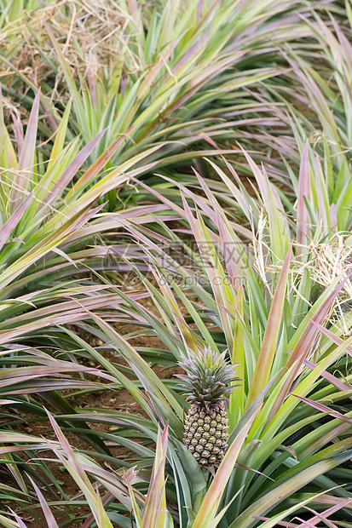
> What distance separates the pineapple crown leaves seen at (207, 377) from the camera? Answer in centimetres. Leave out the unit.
172.3
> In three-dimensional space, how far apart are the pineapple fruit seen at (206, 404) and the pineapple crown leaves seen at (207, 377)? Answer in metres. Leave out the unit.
0.061
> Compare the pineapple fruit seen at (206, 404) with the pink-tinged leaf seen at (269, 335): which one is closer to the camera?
pineapple fruit
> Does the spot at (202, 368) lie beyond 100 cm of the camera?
Yes
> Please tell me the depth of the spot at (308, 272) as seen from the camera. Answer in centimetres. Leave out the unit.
230.8
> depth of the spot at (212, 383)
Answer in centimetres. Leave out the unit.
172.9
